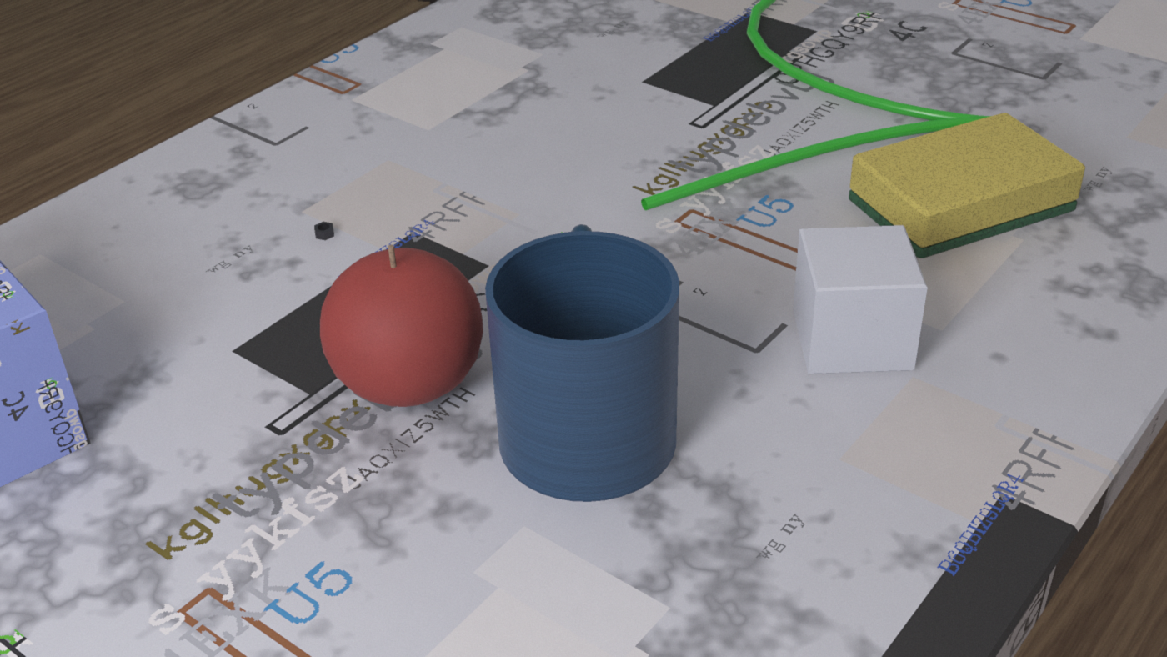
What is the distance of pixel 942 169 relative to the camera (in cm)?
69.3

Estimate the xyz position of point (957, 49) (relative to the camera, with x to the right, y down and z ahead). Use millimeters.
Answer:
(238, -177, 861)

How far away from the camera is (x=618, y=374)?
513mm

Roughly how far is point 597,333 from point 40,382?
23.2 centimetres

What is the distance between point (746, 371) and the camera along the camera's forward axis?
61.4 cm

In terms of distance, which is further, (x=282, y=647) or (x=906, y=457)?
(x=906, y=457)

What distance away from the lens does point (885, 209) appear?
27.29 inches

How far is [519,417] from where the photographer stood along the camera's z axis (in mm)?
537

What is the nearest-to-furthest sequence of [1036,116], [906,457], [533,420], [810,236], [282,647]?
[282,647] < [533,420] < [906,457] < [810,236] < [1036,116]

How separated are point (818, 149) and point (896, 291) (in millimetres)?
194

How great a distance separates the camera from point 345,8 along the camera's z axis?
3011 millimetres

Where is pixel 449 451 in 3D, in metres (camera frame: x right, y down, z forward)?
(-0.057, 0.052, 0.577)

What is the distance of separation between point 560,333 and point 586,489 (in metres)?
0.076

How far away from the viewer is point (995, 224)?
68.8cm

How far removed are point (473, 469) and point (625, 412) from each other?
0.261ft

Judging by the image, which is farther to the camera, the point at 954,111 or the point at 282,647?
the point at 954,111

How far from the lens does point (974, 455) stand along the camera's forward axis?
0.566 metres
